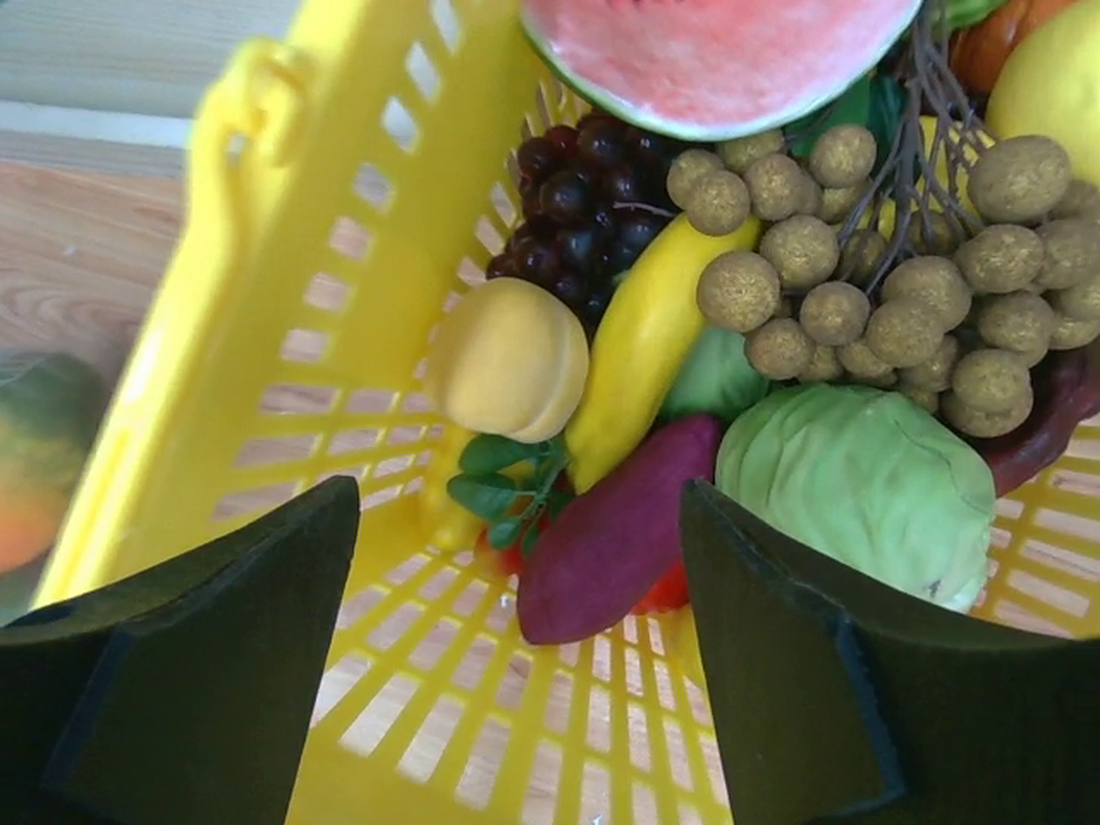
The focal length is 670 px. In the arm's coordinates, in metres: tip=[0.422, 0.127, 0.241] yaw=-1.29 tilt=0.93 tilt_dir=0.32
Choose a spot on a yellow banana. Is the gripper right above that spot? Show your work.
Yellow banana: pixel (650, 325)
Where the gripper would land: (545, 473)
Offset right in the picture ≈ 0.041 m
Offset up in the picture ≈ 0.056 m
Picture right, in the arm's axes = (cos(yaw), sin(yaw)) = (cos(-1.29), sin(-1.29)) = (0.277, -0.961)
Picture up, in the arm's axes = (-sin(yaw), cos(yaw)) = (0.961, 0.277)
Move = offset right × picture right + offset up × picture up = 0.041 × (0.277, -0.961) + 0.056 × (0.961, 0.277) = (0.065, -0.024) m
Target = tip + move = (0.422, 0.127) + (0.065, -0.024) = (0.487, 0.103) m
Length of the move = √(0.065² + (-0.024)²) = 0.069 m
Lined up (within 0.02 m)? 0.069 ≥ 0.02, so no
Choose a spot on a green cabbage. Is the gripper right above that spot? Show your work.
Green cabbage: pixel (846, 468)
Where the gripper would land: (545, 473)
Offset right in the picture ≈ 0.099 m
Offset up in the picture ≈ 0.005 m
Picture right, in the arm's axes = (cos(yaw), sin(yaw)) = (cos(-1.29), sin(-1.29)) = (0.277, -0.961)
Picture up, in the arm's axes = (-sin(yaw), cos(yaw)) = (0.961, 0.277)
Move = offset right × picture right + offset up × picture up = 0.099 × (0.277, -0.961) + 0.005 × (0.961, 0.277) = (0.032, -0.094) m
Target = tip + move = (0.422, 0.127) + (0.032, -0.094) = (0.454, 0.033) m
Length of the move = √(0.032² + (-0.094)²) = 0.099 m
Lined up (within 0.02 m)? 0.099 ≥ 0.02, so no
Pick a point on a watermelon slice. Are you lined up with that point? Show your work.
Watermelon slice: pixel (690, 69)
Where the gripper would land: (545, 473)
Offset right in the picture ≈ 0.051 m
Offset up in the picture ≈ 0.135 m
Picture right, in the arm's axes = (cos(yaw), sin(yaw)) = (cos(-1.29), sin(-1.29)) = (0.277, -0.961)
Picture up, in the arm's axes = (-sin(yaw), cos(yaw)) = (0.961, 0.277)
Move = offset right × picture right + offset up × picture up = 0.051 × (0.277, -0.961) + 0.135 × (0.961, 0.277) = (0.144, -0.012) m
Target = tip + move = (0.422, 0.127) + (0.144, -0.012) = (0.566, 0.115) m
Length of the move = √(0.144² + (-0.012)²) = 0.144 m
Lined up (within 0.02 m)? 0.144 ≥ 0.02, so no
